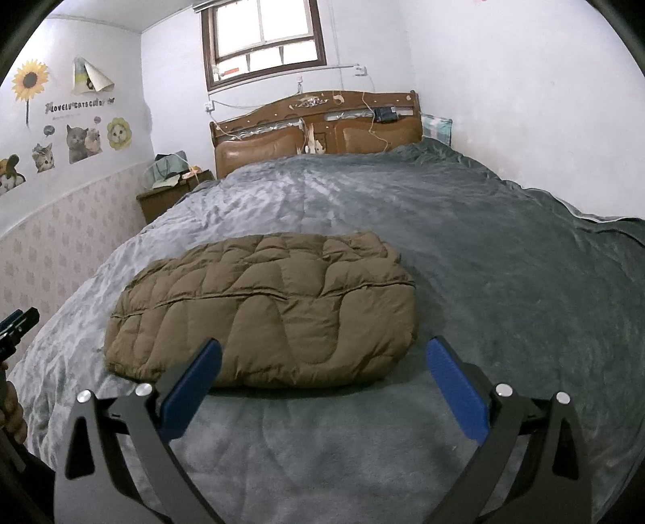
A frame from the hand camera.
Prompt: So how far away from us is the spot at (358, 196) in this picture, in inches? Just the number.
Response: 37.2

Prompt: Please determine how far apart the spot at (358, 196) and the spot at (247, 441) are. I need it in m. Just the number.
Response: 0.897

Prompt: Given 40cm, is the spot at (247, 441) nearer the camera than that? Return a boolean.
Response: true

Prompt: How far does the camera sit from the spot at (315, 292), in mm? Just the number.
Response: 331

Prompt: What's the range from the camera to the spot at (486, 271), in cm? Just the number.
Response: 42.3

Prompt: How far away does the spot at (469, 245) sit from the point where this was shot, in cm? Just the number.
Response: 51.3

